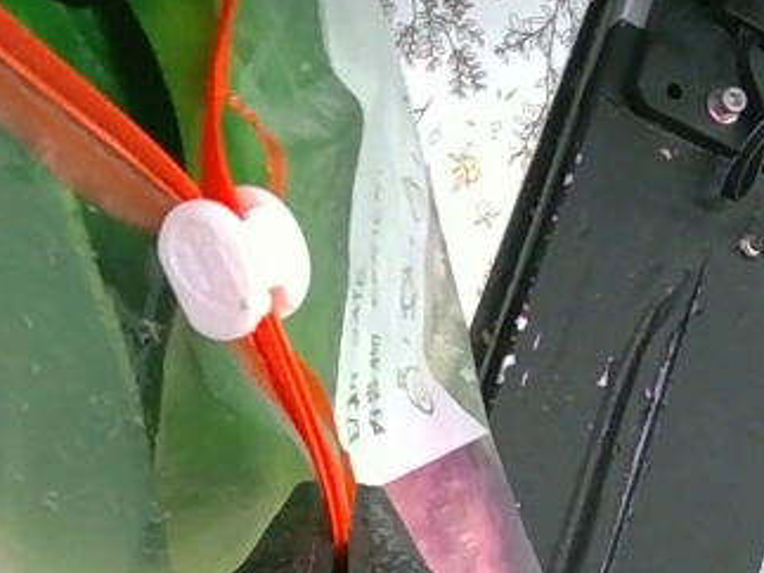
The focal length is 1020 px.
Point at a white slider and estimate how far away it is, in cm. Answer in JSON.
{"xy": [235, 261], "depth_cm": 11.2}
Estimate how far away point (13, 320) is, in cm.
13.1
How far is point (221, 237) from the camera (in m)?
0.112
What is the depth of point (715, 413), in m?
0.373
